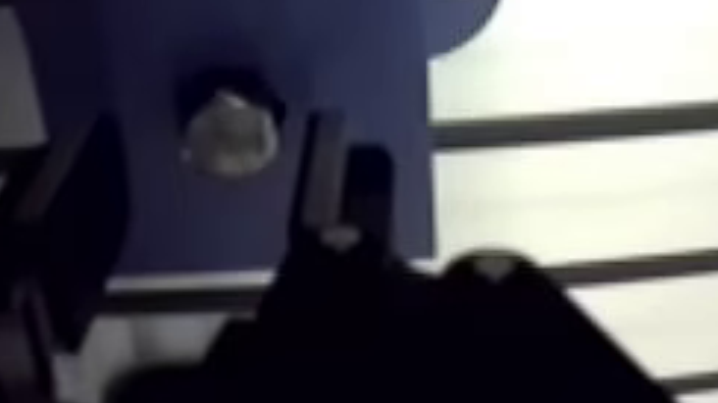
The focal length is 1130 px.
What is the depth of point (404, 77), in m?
0.208
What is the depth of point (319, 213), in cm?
14.7
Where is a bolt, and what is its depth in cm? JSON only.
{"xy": [230, 142], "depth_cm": 20.2}
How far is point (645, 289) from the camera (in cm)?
32.3
